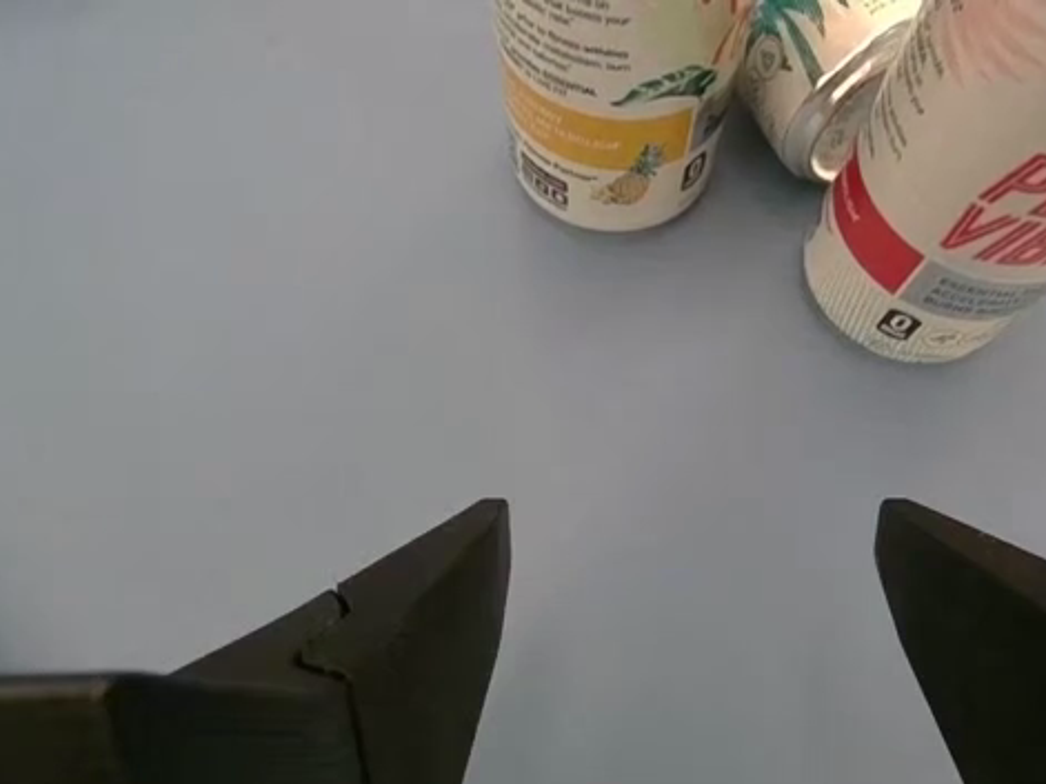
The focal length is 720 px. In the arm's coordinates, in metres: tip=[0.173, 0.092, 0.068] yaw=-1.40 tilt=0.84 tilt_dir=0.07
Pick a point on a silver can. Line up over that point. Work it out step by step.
Silver can: pixel (822, 43)
Spot straight below the gripper: (642, 620)
Error right in the image ≈ 0.035 m
Error up in the image ≈ 0.120 m
Image right, in the arm's axes = (cos(yaw), sin(yaw)) = (cos(-1.40), sin(-1.40)) = (0.170, -0.985)
Image up, in the arm's axes = (-sin(yaw), cos(yaw)) = (0.985, 0.170)
Move = error right × image right + error up × image up = 0.035 × (0.170, -0.985) + 0.120 × (0.985, 0.170) = (0.124, -0.014) m
Target = tip + move = (0.173, 0.092) + (0.124, -0.014) = (0.297, 0.078) m
Length of the move = √(0.124² + (-0.014)²) = 0.125 m
Lined up before the move (within 0.02 m)? 0.125 ≥ 0.02, so no
